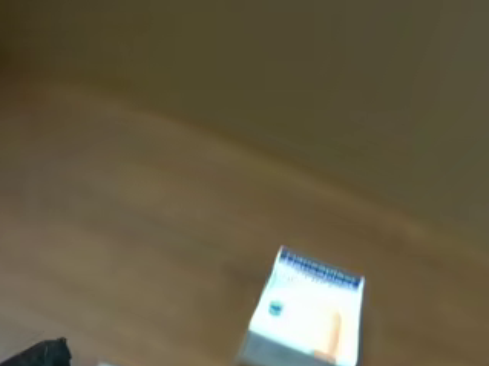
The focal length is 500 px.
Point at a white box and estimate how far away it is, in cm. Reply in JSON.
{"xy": [302, 336], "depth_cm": 34.7}
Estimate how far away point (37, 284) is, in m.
0.349
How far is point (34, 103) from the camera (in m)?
0.553
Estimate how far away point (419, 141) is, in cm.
61.9
